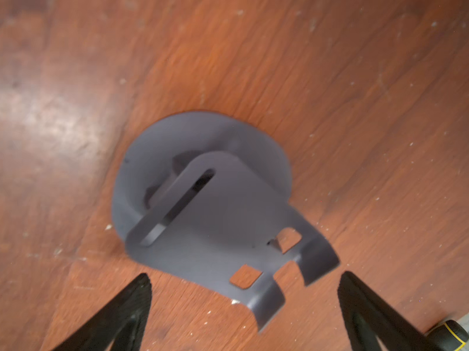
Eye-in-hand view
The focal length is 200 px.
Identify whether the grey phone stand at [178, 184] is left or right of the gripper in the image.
For the grey phone stand, it's left.
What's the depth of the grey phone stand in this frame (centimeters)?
7.5 cm or so.
